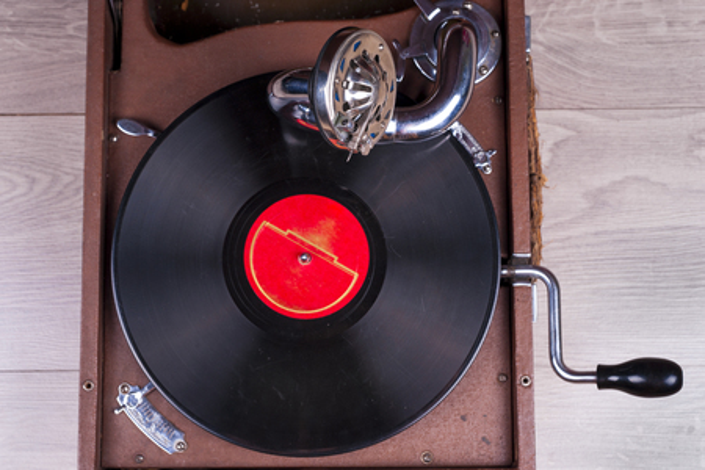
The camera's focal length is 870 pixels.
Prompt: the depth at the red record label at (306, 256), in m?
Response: 0.579 m

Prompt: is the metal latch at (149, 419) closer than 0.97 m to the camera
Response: Yep

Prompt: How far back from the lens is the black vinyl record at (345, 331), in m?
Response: 0.572 m

